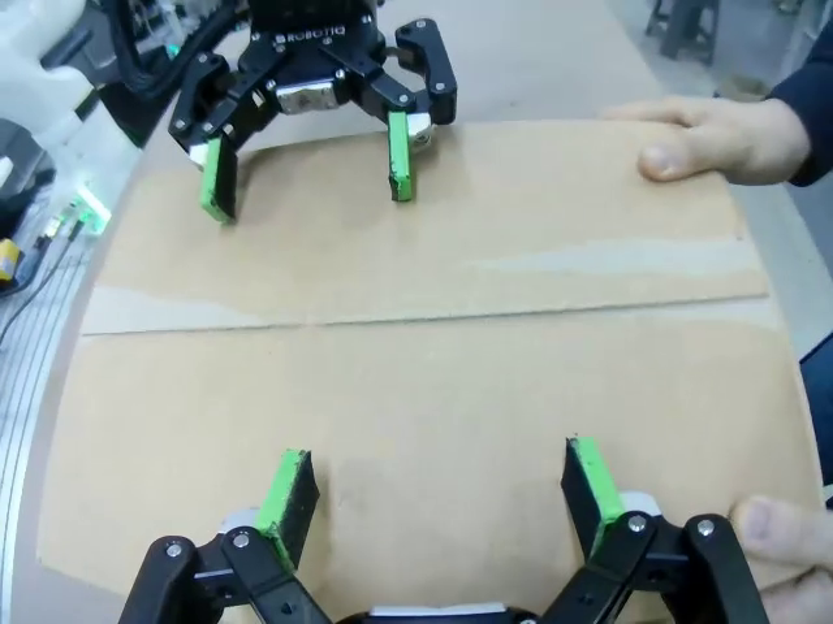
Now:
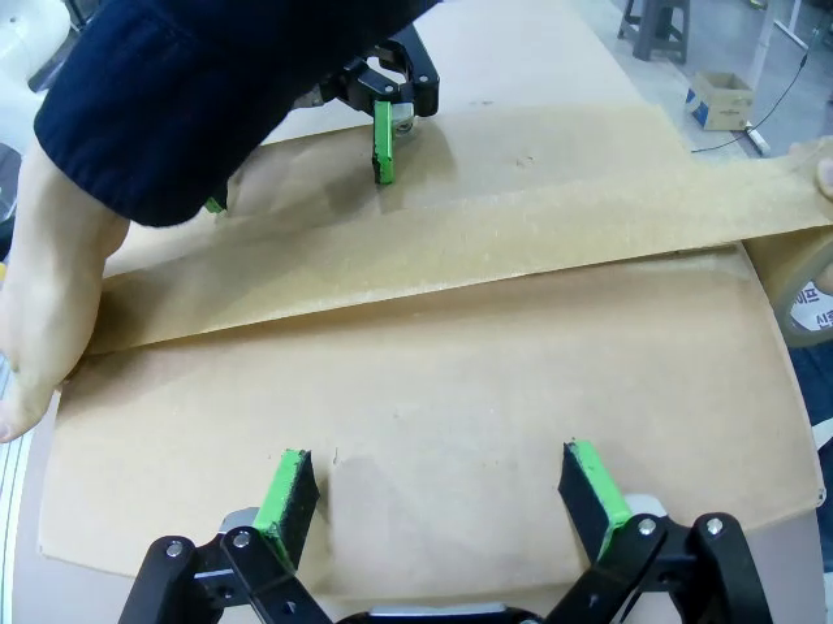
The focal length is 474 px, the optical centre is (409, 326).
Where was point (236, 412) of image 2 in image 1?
[235, 440]
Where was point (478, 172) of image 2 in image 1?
[497, 191]
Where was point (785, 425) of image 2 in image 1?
[792, 488]
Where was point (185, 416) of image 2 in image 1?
[184, 439]
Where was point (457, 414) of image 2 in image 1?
[460, 461]
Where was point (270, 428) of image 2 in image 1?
[268, 460]
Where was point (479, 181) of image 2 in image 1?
[498, 202]
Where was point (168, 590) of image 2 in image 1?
on the gripper
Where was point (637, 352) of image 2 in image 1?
[650, 405]
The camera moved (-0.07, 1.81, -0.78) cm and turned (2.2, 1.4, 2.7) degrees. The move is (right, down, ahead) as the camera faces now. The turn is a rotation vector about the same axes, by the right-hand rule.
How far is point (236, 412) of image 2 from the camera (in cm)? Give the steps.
Match in image 1: (235, 440)
Lens distortion: too large to triangulate
Depth by eye ≈ 16.0 cm
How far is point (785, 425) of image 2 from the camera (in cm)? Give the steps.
Match in image 1: (792, 488)
Lens distortion: too large to triangulate
Depth by eye ≈ 12.0 cm
